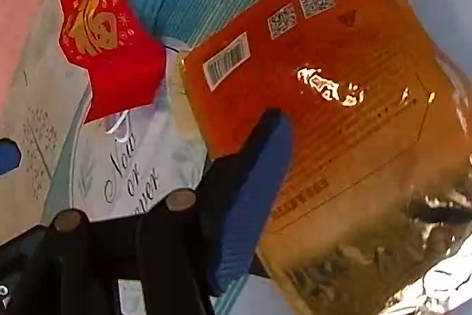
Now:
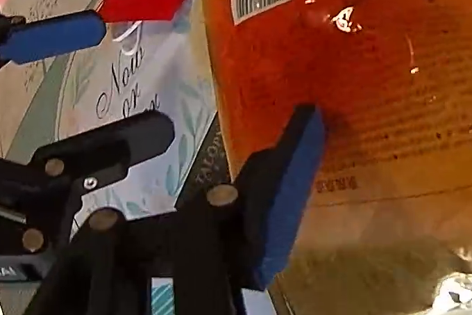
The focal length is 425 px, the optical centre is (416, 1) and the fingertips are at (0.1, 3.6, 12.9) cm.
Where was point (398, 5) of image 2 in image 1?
[329, 36]
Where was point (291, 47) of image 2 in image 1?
[258, 92]
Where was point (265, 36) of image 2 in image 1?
[236, 91]
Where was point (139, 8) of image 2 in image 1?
[123, 100]
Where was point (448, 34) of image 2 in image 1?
[369, 44]
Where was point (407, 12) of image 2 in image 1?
[336, 39]
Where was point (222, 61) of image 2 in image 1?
[205, 123]
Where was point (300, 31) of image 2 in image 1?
[261, 78]
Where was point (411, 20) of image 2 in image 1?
[341, 43]
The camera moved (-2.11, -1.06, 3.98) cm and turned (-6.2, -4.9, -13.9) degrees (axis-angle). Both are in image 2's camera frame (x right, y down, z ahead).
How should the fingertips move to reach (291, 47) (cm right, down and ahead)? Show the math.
Match in image 1: (258, 92)
Lens distortion: large, but it mostly cancels out here
Corrected for the turn = (258, 92) rotated by (6.2, 4.9, 13.9) degrees = (289, 9)
Parallax in y = 9 - 47 = -38 px
Pixels from centre = 9 - 1 = 8 px
Depth = (focal length * move down - pixels from centre * move ahead) / parallax = (425 * (-1.06) - 8 * 3.98) / (-38) = (-450.5 - 31.84) / (-38) = -482.34 / (-38) = 12.7 cm
Right of the camera: about -3.9 cm
Down from the camera: about 1.4 cm
Offset = (right, down, depth) - fingertips = (-3.9, 1.4, 12.7) - (0.1, 3.6, 12.9) = (-4.0, -2.2, -0.2) cm
Between the fingers? no
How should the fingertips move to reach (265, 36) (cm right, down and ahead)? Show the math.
Match in image 1: (236, 91)
Lens distortion: large, but it mostly cancels out here
Corrected for the turn = (236, 91) rotated by (6.2, 4.9, 13.9) degrees = (269, 3)
Parallax in y = 3 - 36 = -33 px
Pixels from centre = 3 - 1 = 2 px
Depth = (focal length * move down - pixels from centre * move ahead) / parallax = (425 * (-1.06) - 2 * 3.98) / (-33) = (-450.5 - 7.96) / (-33) = -458.46 / (-33) = 13.9 cm
Right of the camera: about -5.2 cm
Down from the camera: about 1.2 cm
Offset = (right, down, depth) - fingertips = (-5.2, 1.2, 13.9) - (0.1, 3.6, 12.9) = (-5.3, -2.4, 1.0) cm
Between the fingers? no
